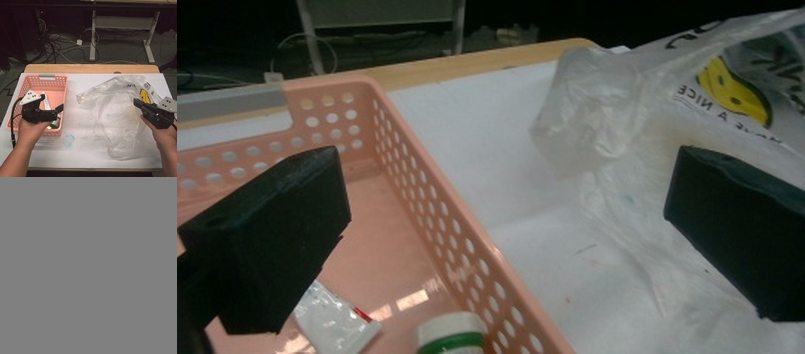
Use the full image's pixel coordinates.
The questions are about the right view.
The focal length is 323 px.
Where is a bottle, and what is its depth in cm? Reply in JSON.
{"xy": [454, 334], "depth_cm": 17.1}
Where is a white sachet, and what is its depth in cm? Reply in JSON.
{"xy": [336, 327], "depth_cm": 20.0}
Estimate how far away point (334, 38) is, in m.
1.51
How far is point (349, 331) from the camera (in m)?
0.20
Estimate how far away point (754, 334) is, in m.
0.24
